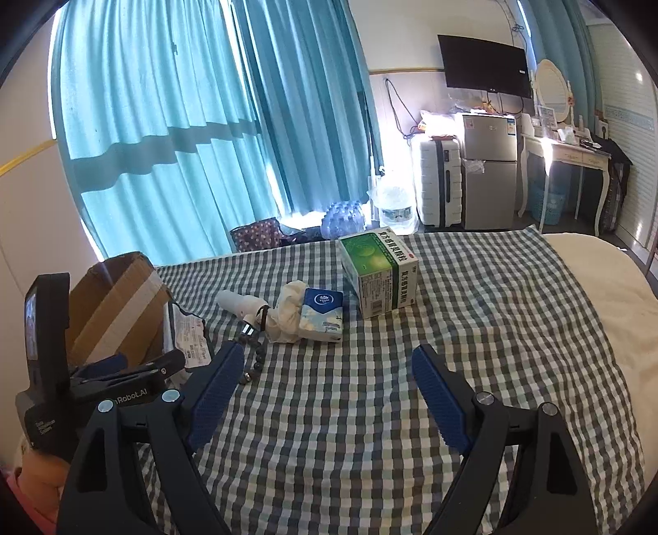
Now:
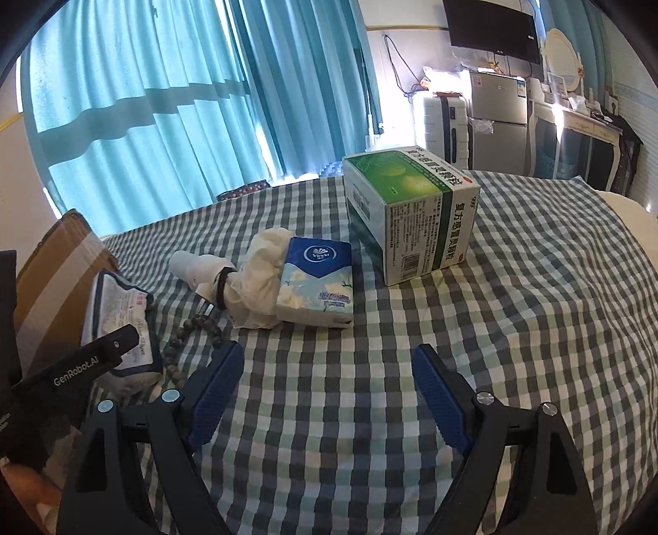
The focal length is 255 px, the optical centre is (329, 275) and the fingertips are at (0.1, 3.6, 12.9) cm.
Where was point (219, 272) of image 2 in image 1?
[260, 308]
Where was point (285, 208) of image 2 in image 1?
[300, 263]
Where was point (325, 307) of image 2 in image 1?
[326, 330]
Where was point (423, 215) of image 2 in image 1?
[381, 279]
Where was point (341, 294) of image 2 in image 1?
[335, 323]
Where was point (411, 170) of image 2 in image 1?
[377, 251]
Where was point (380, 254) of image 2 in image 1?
[359, 300]
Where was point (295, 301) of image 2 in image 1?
[309, 326]
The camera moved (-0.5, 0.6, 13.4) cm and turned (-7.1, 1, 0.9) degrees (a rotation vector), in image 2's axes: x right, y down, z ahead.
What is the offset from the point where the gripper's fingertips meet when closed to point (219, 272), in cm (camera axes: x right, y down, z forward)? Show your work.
Match in image 1: (260, 308)
Lens distortion: too large to triangulate
Depth ≈ 20.4 cm
Right of the camera ≈ -9.4 cm
Down from the camera ≈ -0.3 cm
From the fingertips = (right, down, depth) − fingertips = (-9.4, -0.3, 20.4) − (0.1, 3.6, 12.9) = (-9.5, -3.9, 7.5) cm
If I closed now, would that point be between the fingertips? no
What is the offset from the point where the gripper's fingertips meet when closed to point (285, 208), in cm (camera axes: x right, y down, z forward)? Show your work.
Match in image 1: (300, 263)
Lens distortion: too large to triangulate
Depth ≈ 28.8 cm
Right of the camera ≈ -5.1 cm
Down from the camera ≈ -7.9 cm
From the fingertips = (right, down, depth) − fingertips = (-5.1, -7.9, 28.8) − (0.1, 3.6, 12.9) = (-5.2, -11.5, 15.9) cm
If I closed now, would that point be between the fingertips? no
